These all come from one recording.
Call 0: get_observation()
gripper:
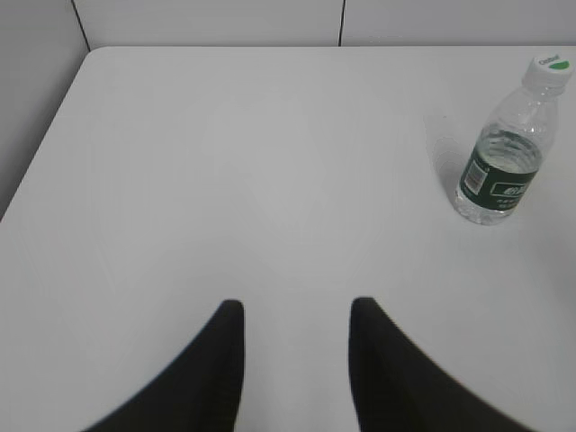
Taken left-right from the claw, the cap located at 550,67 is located 20.2cm right.
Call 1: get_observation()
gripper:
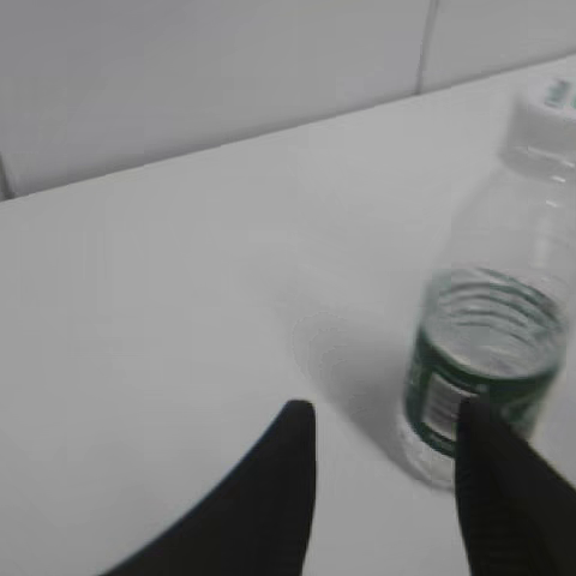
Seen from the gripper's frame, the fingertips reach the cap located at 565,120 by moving 5.0cm right, 5.2cm up and 6.8cm forward.
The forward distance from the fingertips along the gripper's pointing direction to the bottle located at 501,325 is 7.9cm.
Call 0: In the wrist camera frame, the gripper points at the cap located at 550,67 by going up.
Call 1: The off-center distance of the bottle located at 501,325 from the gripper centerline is 4.0cm right.
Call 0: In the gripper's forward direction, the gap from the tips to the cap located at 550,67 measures 26.6cm.
